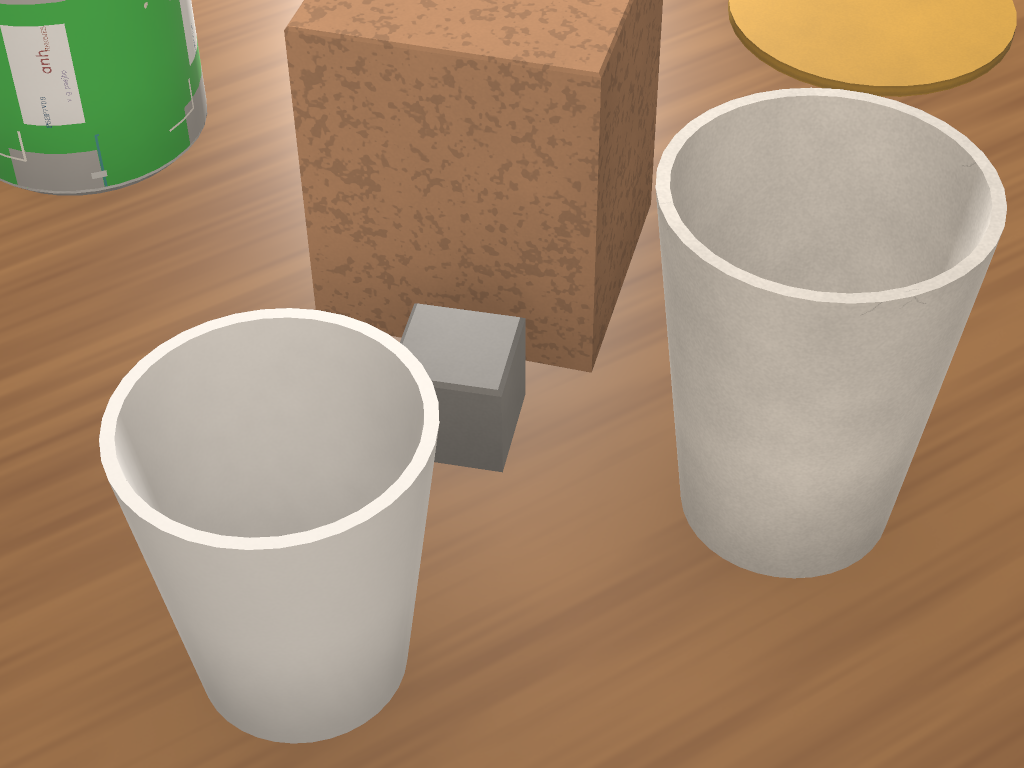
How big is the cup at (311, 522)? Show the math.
Actual size ≈ 9.3 cm
Endpoints: (218, 318), (392, 696)
Apparent size = √((392 − 218)² + (696 − 318)²) = 416 px
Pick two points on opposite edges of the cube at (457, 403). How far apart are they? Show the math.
Actual size ≈ 3.8 cm
Endpoints: (450, 463), (470, 311)
Apparent size = √((470 − 450)² + (463 − 311)²) = 153 px
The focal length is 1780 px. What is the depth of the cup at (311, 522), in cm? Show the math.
Depth = focal length × actual size / apparent size = 1780 × 9.3 / 416 = 39.8 cm
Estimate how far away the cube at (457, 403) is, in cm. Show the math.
Depth = focal length × actual size / apparent size = 1780 × 3.8 / 153 = 44.2 cm
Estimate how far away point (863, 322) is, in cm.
35.2
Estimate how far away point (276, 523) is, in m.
0.408
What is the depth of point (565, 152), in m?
0.425
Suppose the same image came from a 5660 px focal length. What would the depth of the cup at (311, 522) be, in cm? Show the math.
Depth = focal length × actual size / apparent size = 5660 × 9.3 / 416 = 126.5 cm
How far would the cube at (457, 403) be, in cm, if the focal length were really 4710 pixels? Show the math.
Depth = focal length × actual size / apparent size = 4710 × 3.8 / 153 = 117.0 cm
